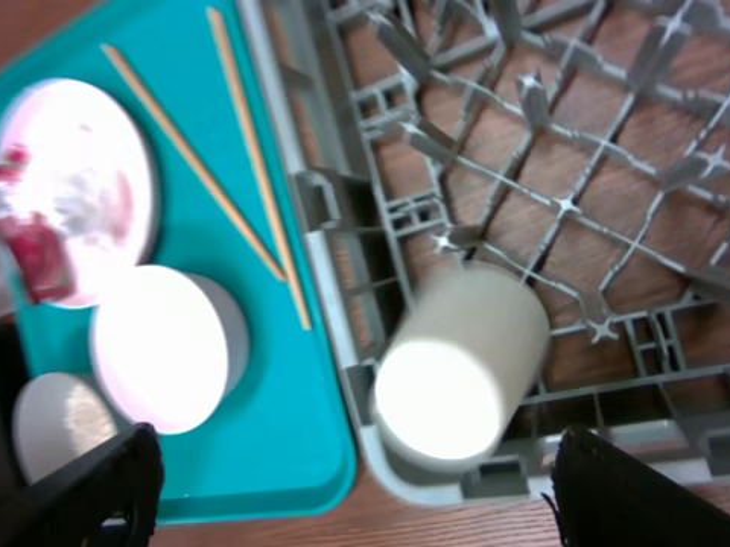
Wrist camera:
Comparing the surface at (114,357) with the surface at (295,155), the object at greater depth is the surface at (114,357).
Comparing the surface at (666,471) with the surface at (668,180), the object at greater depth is the surface at (668,180).
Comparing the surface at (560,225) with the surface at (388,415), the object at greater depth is the surface at (560,225).
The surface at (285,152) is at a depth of 23.3 centimeters.
